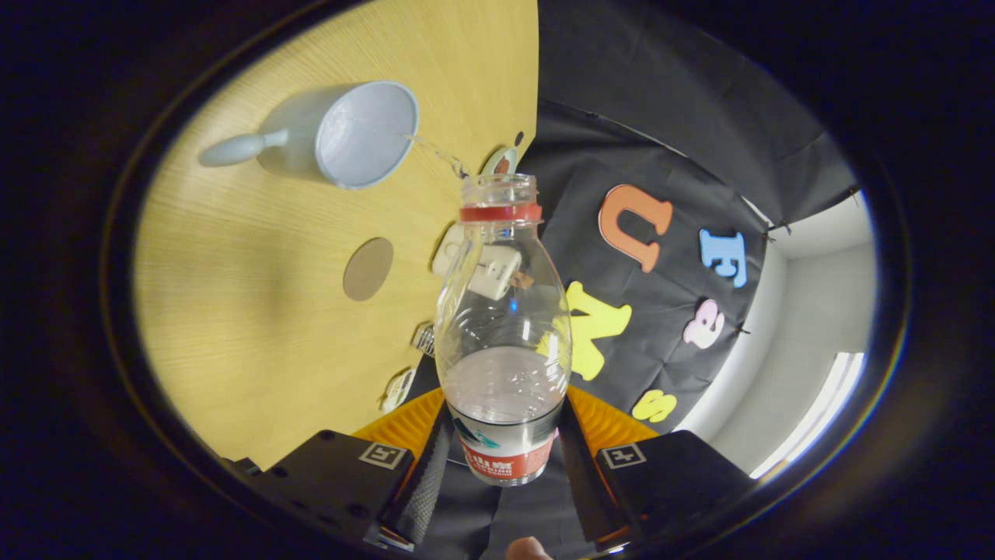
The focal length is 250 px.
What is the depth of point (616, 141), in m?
0.82
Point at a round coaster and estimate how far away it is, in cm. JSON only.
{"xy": [368, 269], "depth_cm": 33.4}
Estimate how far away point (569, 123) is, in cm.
81.7
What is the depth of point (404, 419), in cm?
9.7
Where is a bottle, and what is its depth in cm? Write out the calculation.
Pixel: (503, 327)
Opposite edges: (434, 332), (569, 328)
Span in pixels = √((569 - 434)² + (332 - 328)²) = 135 px
True span ≈ 5.6 cm
Depth = focal length · true span / span in pixels = 250 · 5.6 / 135 = 10.4 cm
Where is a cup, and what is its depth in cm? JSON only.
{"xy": [342, 134], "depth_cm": 9.2}
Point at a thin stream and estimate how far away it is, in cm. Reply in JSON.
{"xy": [437, 152], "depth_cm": 34.0}
